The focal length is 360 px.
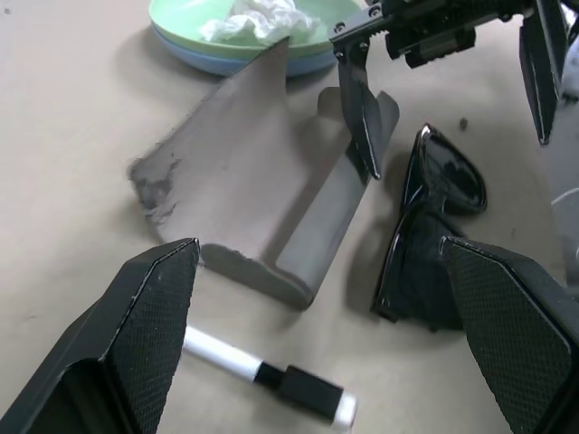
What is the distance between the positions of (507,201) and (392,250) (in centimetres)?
9.9

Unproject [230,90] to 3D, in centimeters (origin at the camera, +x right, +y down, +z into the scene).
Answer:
(-3.4, -7.4, 20.3)

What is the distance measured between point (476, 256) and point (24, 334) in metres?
0.185

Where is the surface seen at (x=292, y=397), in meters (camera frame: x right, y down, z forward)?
(0.001, 0.068, 0.136)

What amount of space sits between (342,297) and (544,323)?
11.8 cm

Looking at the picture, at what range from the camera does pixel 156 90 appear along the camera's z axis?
0.287 meters

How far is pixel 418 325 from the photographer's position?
16.6cm

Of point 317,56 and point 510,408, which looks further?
point 317,56

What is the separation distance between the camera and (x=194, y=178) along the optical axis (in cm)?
19.8

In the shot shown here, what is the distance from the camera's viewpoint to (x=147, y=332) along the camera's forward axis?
6.9 centimetres

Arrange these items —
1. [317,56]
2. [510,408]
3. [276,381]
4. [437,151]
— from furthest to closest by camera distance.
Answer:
[317,56] > [437,151] > [276,381] > [510,408]

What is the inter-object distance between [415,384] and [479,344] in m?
0.079

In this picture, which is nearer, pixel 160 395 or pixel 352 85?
pixel 160 395

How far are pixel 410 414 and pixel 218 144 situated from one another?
6.57 inches

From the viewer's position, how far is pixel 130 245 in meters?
0.191

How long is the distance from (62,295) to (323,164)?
163 mm

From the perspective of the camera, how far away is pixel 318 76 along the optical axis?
298mm

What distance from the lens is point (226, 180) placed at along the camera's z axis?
218 mm

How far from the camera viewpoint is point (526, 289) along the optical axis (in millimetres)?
66

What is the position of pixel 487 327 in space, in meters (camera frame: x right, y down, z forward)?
(0.044, 0.024, 0.079)

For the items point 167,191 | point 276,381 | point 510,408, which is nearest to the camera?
point 510,408

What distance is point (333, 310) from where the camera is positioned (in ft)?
0.560

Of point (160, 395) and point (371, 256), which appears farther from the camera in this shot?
point (371, 256)
